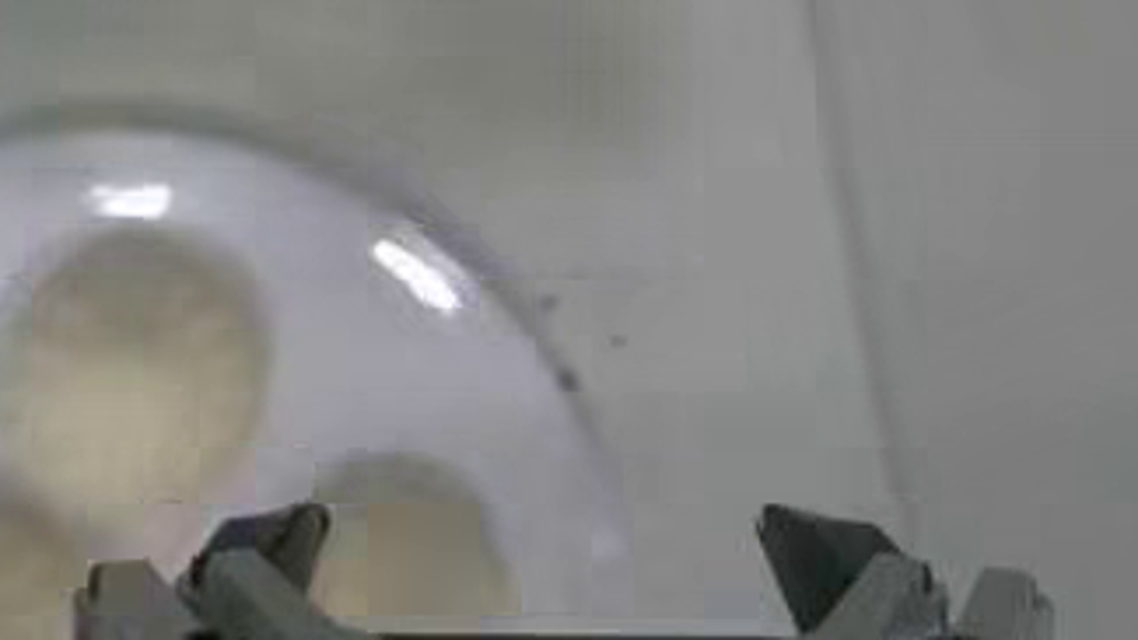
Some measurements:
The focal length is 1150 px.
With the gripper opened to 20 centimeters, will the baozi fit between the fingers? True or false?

true

